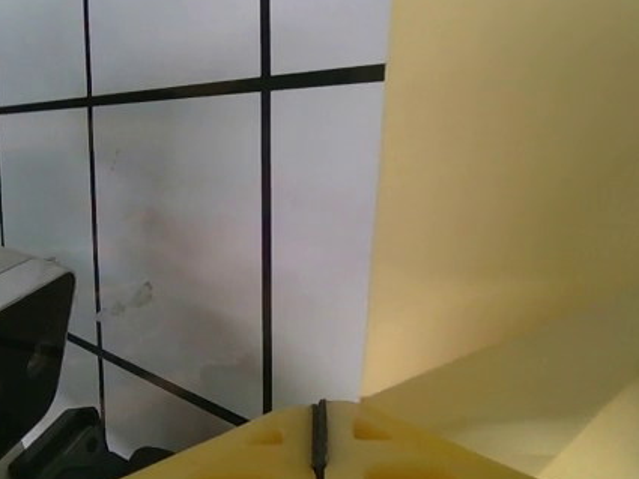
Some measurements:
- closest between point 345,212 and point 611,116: point 611,116
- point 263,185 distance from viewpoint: 6.4 inches
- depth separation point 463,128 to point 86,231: 4.6 inches
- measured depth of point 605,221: 4.1 inches
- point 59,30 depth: 9.2 inches
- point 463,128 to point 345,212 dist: 1.5 inches
